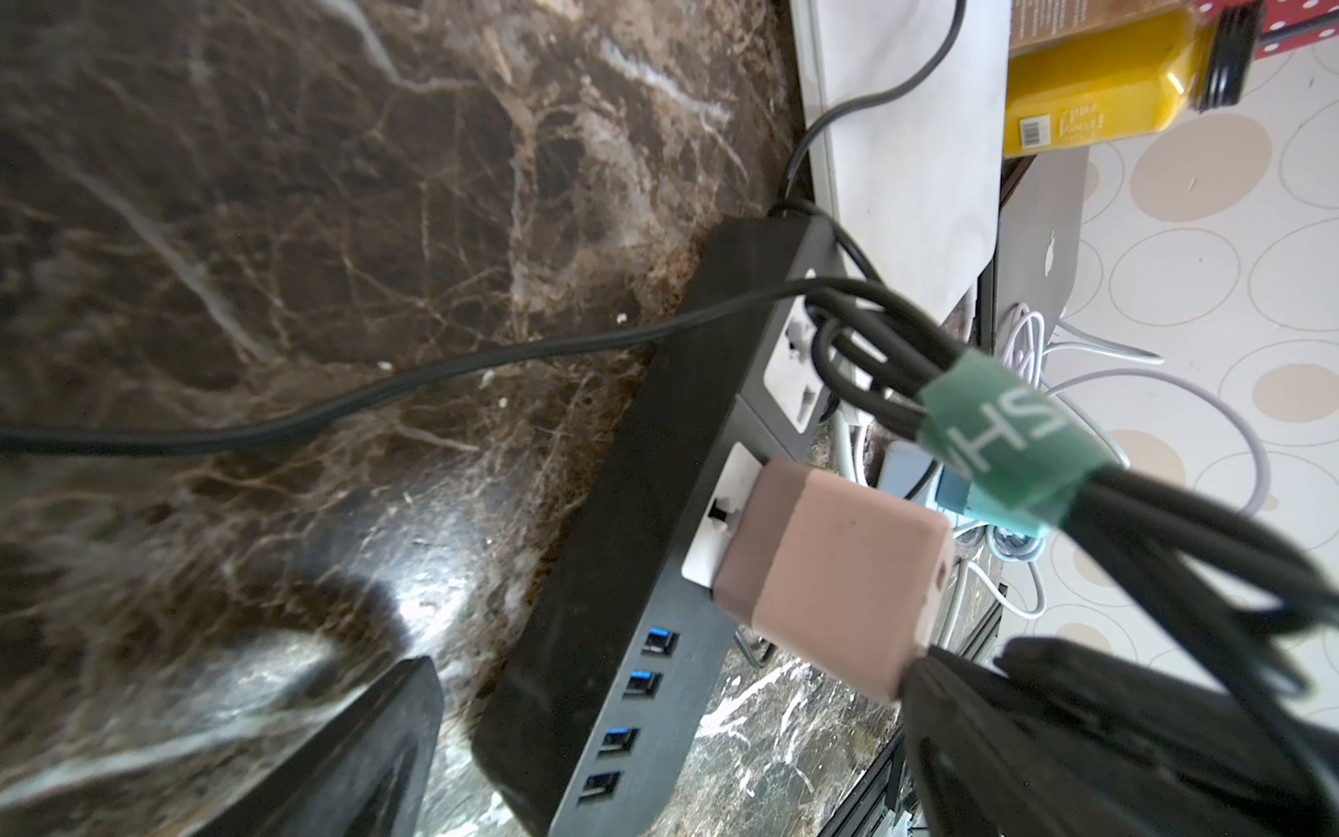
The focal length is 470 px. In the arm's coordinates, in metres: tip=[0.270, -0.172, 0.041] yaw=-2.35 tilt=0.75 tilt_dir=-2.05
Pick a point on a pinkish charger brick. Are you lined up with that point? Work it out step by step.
Pinkish charger brick: at (835, 572)
Going straight down, the gripper lands at: (611, 634)
Error right in the picture ≈ 0.041 m
Error up in the picture ≈ 0.012 m
Picture right, in the arm's axes = (cos(yaw), sin(yaw)) = (cos(-2.35), sin(-2.35)) = (-0.703, -0.711)
Picture up, in the arm's axes = (-sin(yaw), cos(yaw)) = (0.711, -0.703)
Move = error right × picture right + error up × picture up = 0.041 × (-0.703, -0.711) + 0.012 × (0.711, -0.703) = (-0.020, -0.038) m
Target = tip + move = (0.270, -0.172) + (-0.020, -0.038) = (0.250, -0.210) m
Distance to move = √((-0.020)² + (-0.038)²) = 0.043 m
Lined up (within 0.02 m)? 0.043 ≥ 0.02, so no
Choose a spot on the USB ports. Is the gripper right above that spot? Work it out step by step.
USB ports: at (640, 681)
Going straight down, the gripper lands at: (611, 634)
Error right in the picture ≈ 0.006 m
Error up in the picture ≈ -0.015 m
Picture right, in the arm's axes = (cos(yaw), sin(yaw)) = (cos(-2.35), sin(-2.35)) = (-0.703, -0.711)
Picture up, in the arm's axes = (-sin(yaw), cos(yaw)) = (0.711, -0.703)
Move = error right × picture right + error up × picture up = 0.006 × (-0.703, -0.711) + (-0.015) × (0.711, -0.703) = (-0.015, 0.006) m
Target = tip + move = (0.270, -0.172) + (-0.015, 0.006) = (0.255, -0.166) m
Distance to move = √((-0.015)² + 0.006²) = 0.016 m
Lined up (within 0.02 m)? 0.016 < 0.02, so yes
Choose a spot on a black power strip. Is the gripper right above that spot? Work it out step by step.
Black power strip: at (653, 469)
Going straight down, the gripper lands at: (611, 634)
Error right in the picture ≈ 0.020 m
Error up in the picture ≈ 0.030 m
Picture right, in the arm's axes = (cos(yaw), sin(yaw)) = (cos(-2.35), sin(-2.35)) = (-0.703, -0.711)
Picture up, in the arm's axes = (-sin(yaw), cos(yaw)) = (0.711, -0.703)
Move = error right × picture right + error up × picture up = 0.020 × (-0.703, -0.711) + 0.030 × (0.711, -0.703) = (0.007, -0.035) m
Target = tip + move = (0.270, -0.172) + (0.007, -0.035) = (0.277, -0.207) m
Distance to move = √(0.007² + (-0.035)²) = 0.036 m
Lined up (within 0.02 m)? 0.036 ≥ 0.02, so no
